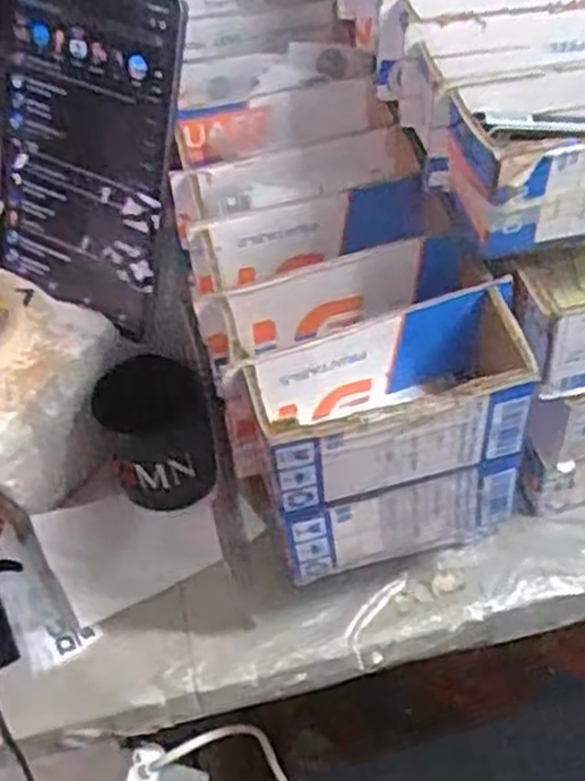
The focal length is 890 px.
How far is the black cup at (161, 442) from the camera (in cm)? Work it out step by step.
Edges: (131, 356), (190, 506)
Actual size ≈ 12.2 cm
Size in the image = √((190 - 131)² + (506 - 356)²) = 161 px
Depth = focal length × actual size / size in the image = 890 × 12.2 / 161 = 67.4 cm
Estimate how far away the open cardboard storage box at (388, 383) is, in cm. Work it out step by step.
Edges: (258, 443), (536, 361)
Actual size ≈ 16.5 cm
Size in the image = √((536 - 258)² + (443 - 361)²) = 290 px
Depth = focal length × actual size / size in the image = 890 × 16.5 / 290 = 50.6 cm
